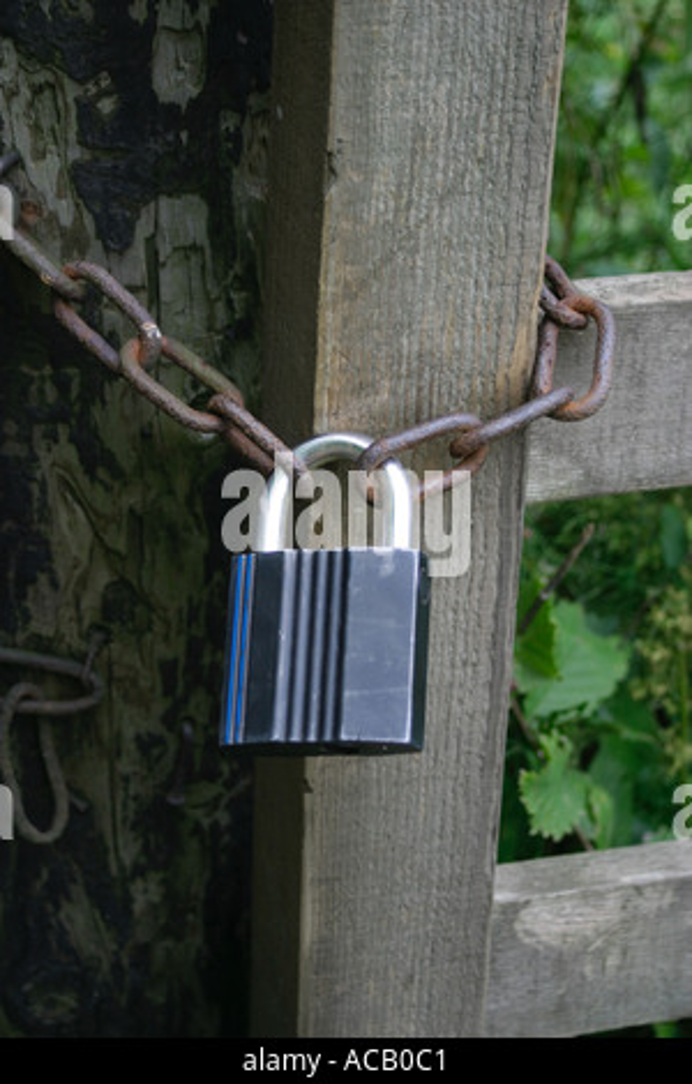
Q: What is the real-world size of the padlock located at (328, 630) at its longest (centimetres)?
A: 7.9
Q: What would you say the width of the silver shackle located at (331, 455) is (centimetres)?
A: 3.7
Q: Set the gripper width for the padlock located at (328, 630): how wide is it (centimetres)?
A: 4.9
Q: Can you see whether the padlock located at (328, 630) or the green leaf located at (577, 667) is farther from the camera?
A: green leaf
